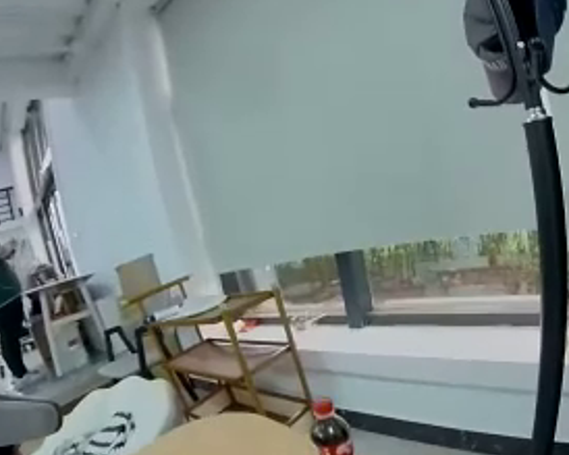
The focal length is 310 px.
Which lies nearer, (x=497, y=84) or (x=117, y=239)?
(x=497, y=84)

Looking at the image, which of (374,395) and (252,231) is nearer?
(374,395)

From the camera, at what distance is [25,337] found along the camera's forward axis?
437.1 cm

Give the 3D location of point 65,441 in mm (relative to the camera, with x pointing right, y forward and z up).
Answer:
(-973, 987, -820)

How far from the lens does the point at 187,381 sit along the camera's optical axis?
1.465 meters

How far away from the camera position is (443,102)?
0.957m

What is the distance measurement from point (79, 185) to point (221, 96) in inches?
72.23

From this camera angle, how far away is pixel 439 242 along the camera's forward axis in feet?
3.642

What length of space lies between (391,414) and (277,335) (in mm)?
680

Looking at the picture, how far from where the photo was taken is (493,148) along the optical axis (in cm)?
87.0

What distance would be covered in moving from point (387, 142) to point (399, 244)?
0.361m

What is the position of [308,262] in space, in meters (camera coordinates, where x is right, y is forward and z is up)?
(0.119, 1.579, -0.173)

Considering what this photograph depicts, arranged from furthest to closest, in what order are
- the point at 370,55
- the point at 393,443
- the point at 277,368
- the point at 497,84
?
the point at 277,368 → the point at 370,55 → the point at 393,443 → the point at 497,84

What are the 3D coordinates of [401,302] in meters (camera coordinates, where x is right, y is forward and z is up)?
(0.500, 1.250, -0.301)

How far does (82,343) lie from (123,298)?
66.1 centimetres

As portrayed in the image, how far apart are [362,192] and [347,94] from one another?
1.197 feet

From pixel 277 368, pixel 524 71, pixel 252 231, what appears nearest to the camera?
pixel 524 71

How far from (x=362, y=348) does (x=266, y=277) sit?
0.979 m

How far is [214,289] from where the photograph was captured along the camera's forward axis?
1838 mm

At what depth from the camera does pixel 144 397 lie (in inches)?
40.01

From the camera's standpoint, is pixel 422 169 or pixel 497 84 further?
pixel 422 169

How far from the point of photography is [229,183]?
1.645 metres

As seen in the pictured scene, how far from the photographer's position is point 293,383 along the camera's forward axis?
3.976ft
